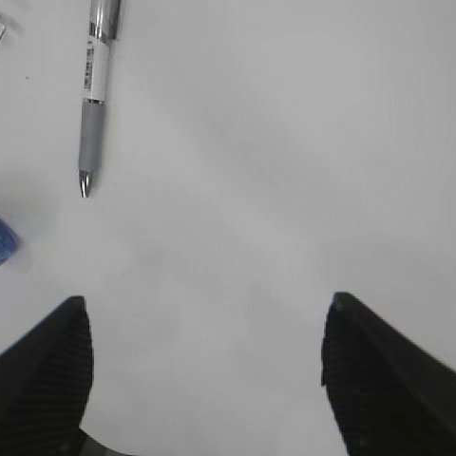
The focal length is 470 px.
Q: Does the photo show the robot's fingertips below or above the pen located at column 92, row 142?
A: Below.
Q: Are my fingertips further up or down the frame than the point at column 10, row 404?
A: Up.
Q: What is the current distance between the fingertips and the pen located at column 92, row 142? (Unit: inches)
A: 6.7 inches.
